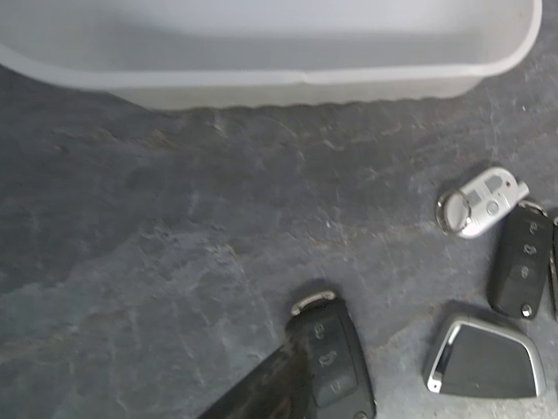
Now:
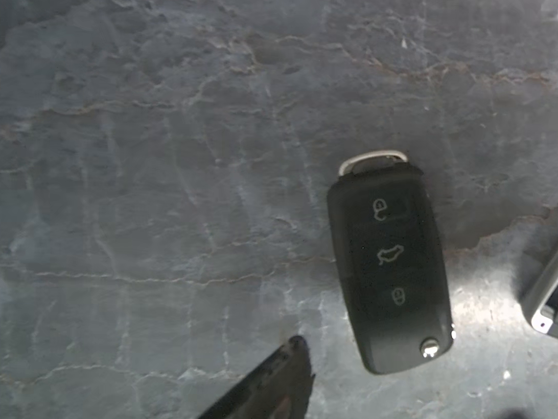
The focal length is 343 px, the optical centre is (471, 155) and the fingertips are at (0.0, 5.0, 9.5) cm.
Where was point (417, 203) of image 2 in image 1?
[343, 321]
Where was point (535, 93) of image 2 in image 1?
[412, 236]
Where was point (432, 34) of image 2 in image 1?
[345, 215]
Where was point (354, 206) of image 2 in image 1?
[302, 333]
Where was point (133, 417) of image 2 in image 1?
out of view
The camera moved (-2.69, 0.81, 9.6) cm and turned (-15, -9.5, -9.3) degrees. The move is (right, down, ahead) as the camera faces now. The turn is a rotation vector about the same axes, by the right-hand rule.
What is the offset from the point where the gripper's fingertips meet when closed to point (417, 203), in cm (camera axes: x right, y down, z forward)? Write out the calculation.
Match in image 1: (343, 321)
Lens distortion: small
Corrected for the turn = (343, 321) rotated by (15, 9.5, 9.3) degrees = (397, 201)
Shift in x = 397 - 417 = -20 px
Pixels from centre = 397 - 471 = -74 px
Depth = (focal length * move right - pixels from centre * move ahead) / shift = (343 * (-2.69) - (-74) * 9.6) / (-20) = (-922.67 - (-710.4)) / (-20) = -212.27 / (-20) = 10.6 cm
Right of the camera = (x - centre x) * depth / focal length = (417 - 471) * 10.6 / 343 = -1.7 cm
Down from the camera = (y - centre y) * depth / focal length = (203 - 155) * 10.6 / 343 = 1.5 cm
Offset = (right, down, depth) - fingertips = (-1.7, 1.5, 10.6) - (0.0, 5.0, 9.5) = (-1.7, -3.5, 1.1) cm
Would closing now pinch that exact spot? no
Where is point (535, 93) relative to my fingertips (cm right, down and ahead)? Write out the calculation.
Match in image 1: (412, 236)
Lens distortion: small
Corrected for the turn = (412, 236) rotated by (15, 9.5, 9.3) degrees = (466, 139)
Shift in x = 466 - 535 = -69 px
Pixels from centre = 466 - 471 = -5 px
Depth = (focal length * move right - pixels from centre * move ahead) / shift = (343 * (-2.69) - (-5) * 9.6) / (-69) = (-922.67 - (-48)) / (-69) = -874.67 / (-69) = 12.7 cm
Right of the camera ≈ 2.4 cm
Down from the camera ≈ -2.1 cm
Offset = (right, down, depth) - fingertips = (2.4, -2.1, 12.7) - (0.0, 5.0, 9.5) = (2.4, -7.1, 3.2) cm
Would closing now pinch that exact spot? no
